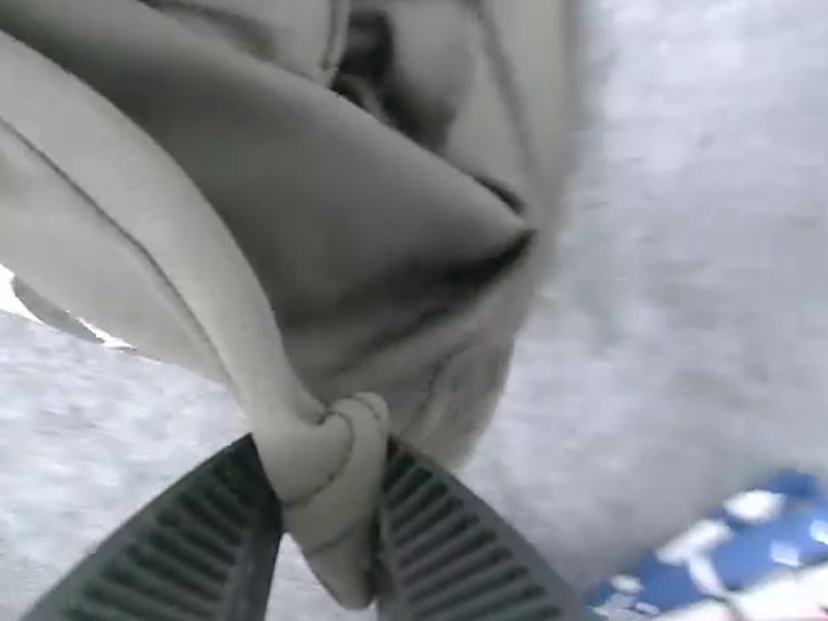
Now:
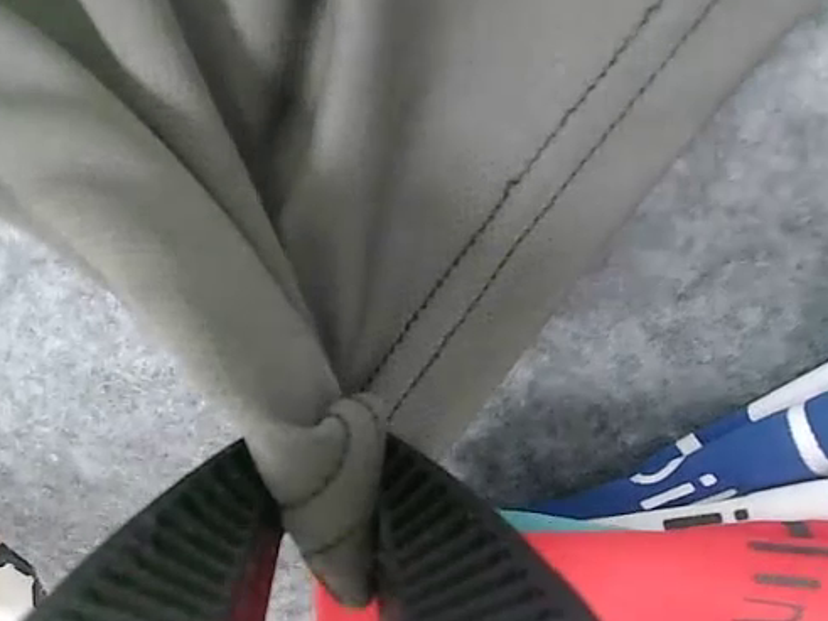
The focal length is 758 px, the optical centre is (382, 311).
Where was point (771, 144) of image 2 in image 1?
[671, 387]
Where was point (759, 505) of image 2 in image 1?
out of view
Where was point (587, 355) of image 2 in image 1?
[561, 525]
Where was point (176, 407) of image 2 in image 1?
hidden
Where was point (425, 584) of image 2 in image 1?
on the gripper
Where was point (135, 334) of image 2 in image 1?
hidden
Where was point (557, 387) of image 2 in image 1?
[540, 549]
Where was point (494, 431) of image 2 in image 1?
hidden
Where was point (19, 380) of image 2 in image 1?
hidden
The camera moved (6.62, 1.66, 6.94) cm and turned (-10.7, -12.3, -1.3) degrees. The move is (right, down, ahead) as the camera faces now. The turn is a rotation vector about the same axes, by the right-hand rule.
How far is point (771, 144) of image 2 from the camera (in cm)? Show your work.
In image 1: (671, 387)
Lens distortion: small
Without the rotation = (671, 387) rotated by (10.7, 12.3, 1.3) degrees = (876, 254)
Disparity in y = 254 - 144 = 110 px
Pixels from centre = 254 - 311 = -57 px
Depth = (focal length * move down - pixels from centre * move ahead) / disparity = (758 * 1.66 - (-57) * 6.94) / 110 = (1258.28 - (-395.58)) / 110 = 1653.86 / 110 = 15.0 cm
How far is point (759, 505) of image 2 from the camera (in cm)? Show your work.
In image 1: out of view, so can't triangulate
Depth ~ 16.0 cm
